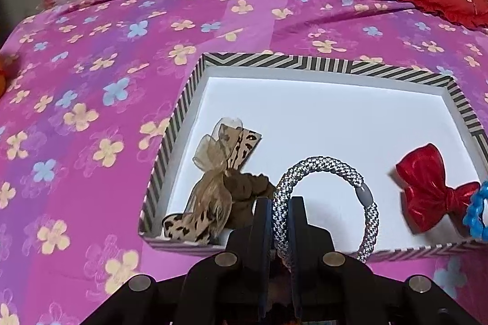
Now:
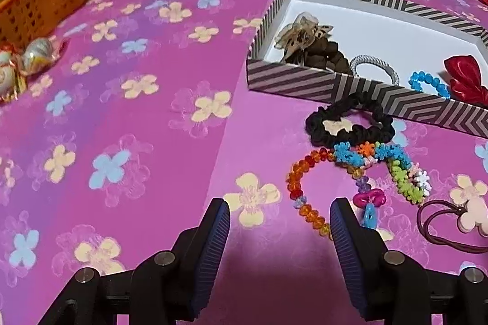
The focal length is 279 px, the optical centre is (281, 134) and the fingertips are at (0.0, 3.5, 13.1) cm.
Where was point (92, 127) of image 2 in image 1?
[24, 286]
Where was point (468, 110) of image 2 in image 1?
[423, 251]
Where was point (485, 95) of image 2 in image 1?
[450, 197]
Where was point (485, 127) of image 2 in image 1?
[447, 252]
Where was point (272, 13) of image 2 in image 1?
[180, 114]
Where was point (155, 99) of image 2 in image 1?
[69, 258]
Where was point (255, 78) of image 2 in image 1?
[158, 246]
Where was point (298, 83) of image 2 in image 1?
[207, 253]
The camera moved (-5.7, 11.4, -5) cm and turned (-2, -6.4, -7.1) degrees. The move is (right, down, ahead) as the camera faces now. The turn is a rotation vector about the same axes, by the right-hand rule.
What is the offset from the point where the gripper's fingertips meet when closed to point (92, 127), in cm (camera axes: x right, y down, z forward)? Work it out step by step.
In image 1: (24, 286)
Lens distortion: too large to triangulate
Estimated depth ~ 22.1 cm
Right of the camera ~ -17.9 cm
Down from the camera ~ -0.7 cm
Offset = (right, down, depth) - fingertips = (-17.9, -0.7, 22.1) - (0.0, 3.5, 13.1) = (-17.9, -4.2, 9.0) cm
If I closed now, would that point be between the fingertips? no
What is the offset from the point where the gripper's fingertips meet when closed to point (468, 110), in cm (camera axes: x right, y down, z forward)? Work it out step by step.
In image 1: (423, 251)
Lens distortion: too large to triangulate
Estimated depth ~ 21.2 cm
Right of the camera ~ 17.1 cm
Down from the camera ~ -2.1 cm
Offset = (right, down, depth) - fingertips = (17.1, -2.1, 21.2) - (0.0, 3.5, 13.1) = (17.1, -5.6, 8.1) cm
If I closed now, would that point be between the fingertips? no
